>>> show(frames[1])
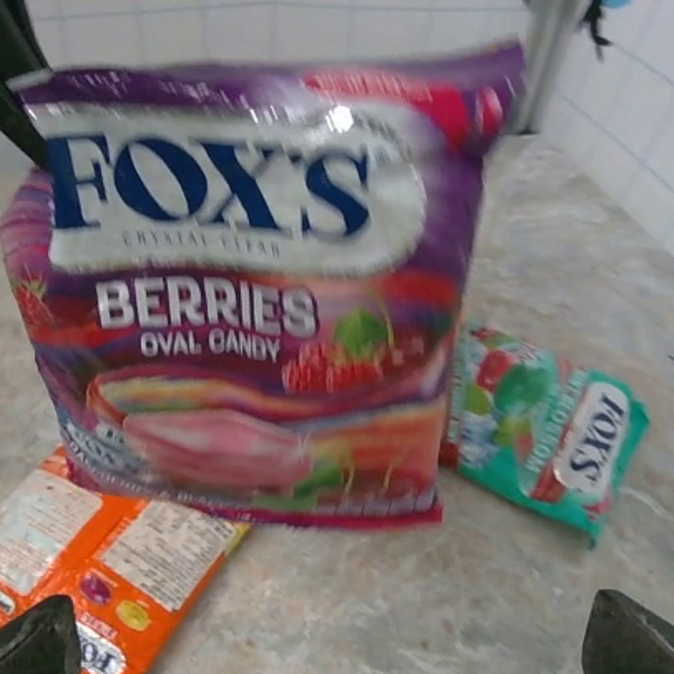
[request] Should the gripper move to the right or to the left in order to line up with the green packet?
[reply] Right.
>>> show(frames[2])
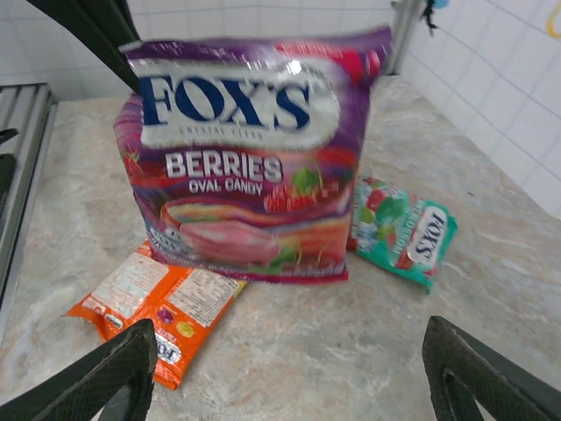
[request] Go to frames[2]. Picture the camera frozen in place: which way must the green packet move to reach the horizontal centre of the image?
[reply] Left.
